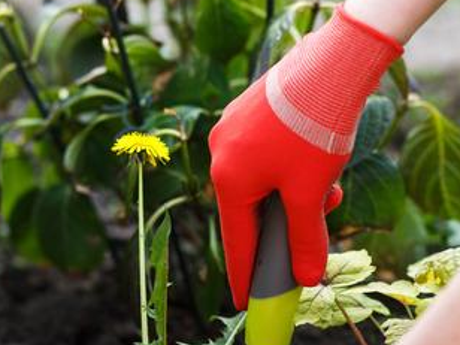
Query: Before I do anything, I need to know how wide the gardening glove with reflective stripe at pixel (x=296, y=144) is. In m, please.
Result: 0.08 m
Query: The plant stem at pixel (x=142, y=287) to the gardening glove with reflective stripe at pixel (x=296, y=144), how far? In m, please.
Result: 0.14 m
Query: Quick one: depth of the plant stem at pixel (x=142, y=287)? In m, please.
Result: 1.23 m
Query: What depth does the camera see the gardening glove with reflective stripe at pixel (x=296, y=144) at? In m, please.
Result: 1.20 m
